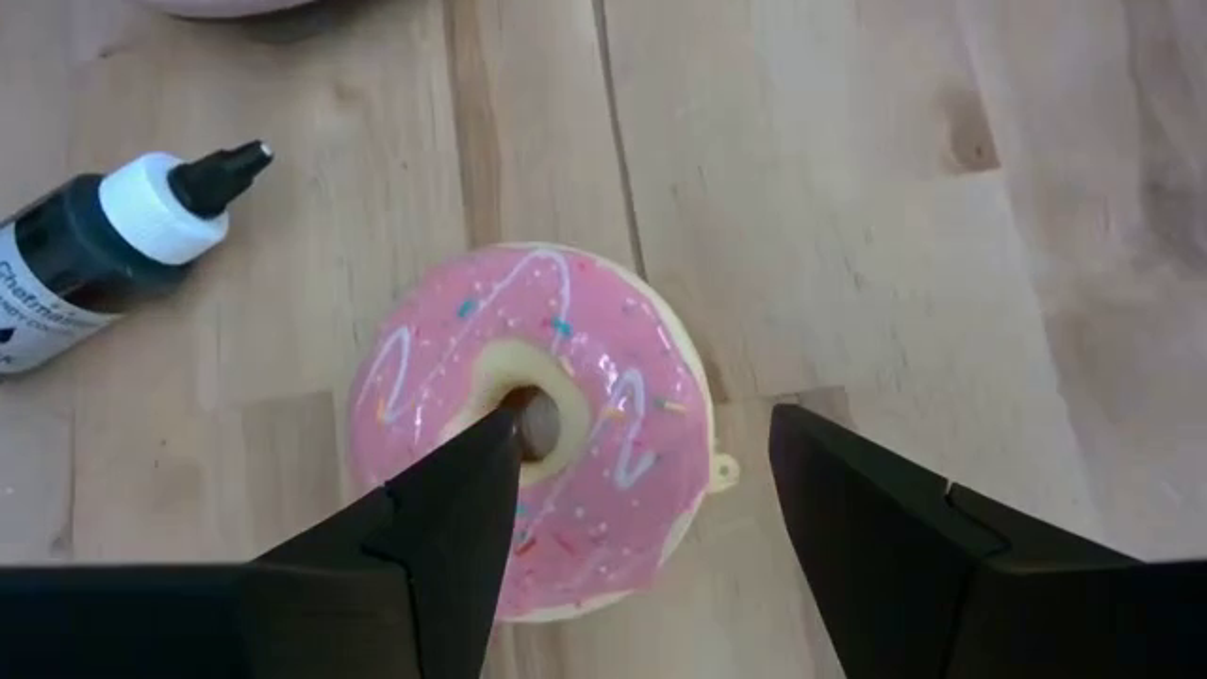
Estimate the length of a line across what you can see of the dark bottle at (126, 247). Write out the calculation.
Real size ≈ 3.3 cm
Opposite edges: (82, 174), (150, 287)
Size in the image = √((150 - 82)² + (287 - 174)²) = 132 px
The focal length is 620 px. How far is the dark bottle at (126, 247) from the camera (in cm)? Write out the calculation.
Distance = focal length × real size / size in the image = 620 × 3.3 / 132 = 15.5 cm
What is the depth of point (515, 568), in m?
0.13
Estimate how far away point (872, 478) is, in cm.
7.6
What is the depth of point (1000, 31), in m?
0.15
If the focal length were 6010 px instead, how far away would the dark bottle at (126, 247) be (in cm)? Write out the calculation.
Distance = focal length × real size / size in the image = 6010 × 3.3 / 132 = 150.2 cm
